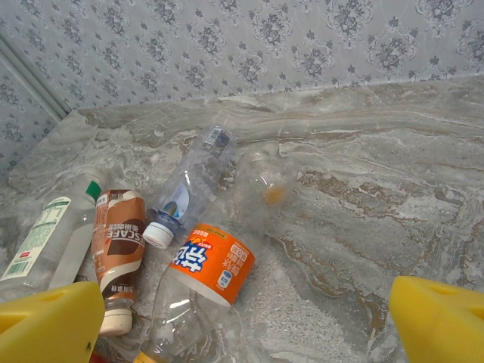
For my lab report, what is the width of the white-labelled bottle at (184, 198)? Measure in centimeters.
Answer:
5.9
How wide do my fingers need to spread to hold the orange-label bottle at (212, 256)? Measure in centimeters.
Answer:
6.5
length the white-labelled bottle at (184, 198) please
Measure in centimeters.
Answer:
18.3
